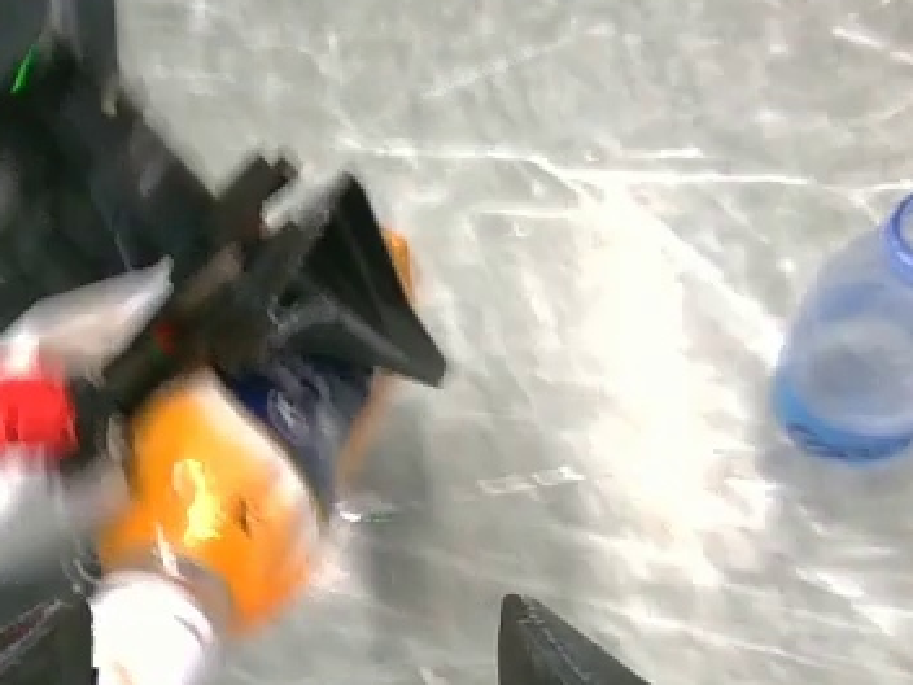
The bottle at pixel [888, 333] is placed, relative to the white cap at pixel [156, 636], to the right in this shot.
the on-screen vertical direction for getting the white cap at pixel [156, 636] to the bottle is up
